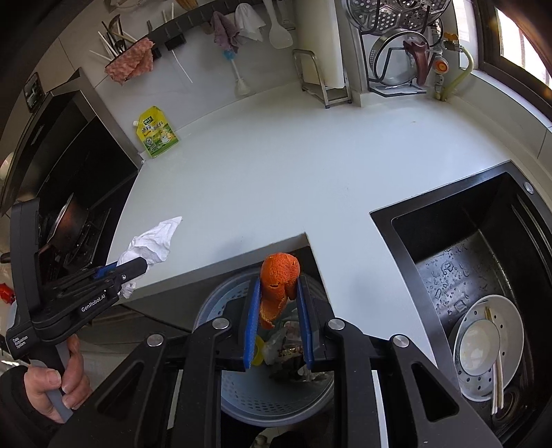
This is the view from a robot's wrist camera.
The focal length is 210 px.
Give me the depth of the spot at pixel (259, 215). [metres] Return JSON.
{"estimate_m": 0.336}
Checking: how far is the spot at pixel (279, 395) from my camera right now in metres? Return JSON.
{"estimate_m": 0.351}
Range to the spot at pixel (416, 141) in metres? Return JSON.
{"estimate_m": 0.334}
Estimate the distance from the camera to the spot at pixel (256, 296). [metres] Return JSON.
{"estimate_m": 0.099}
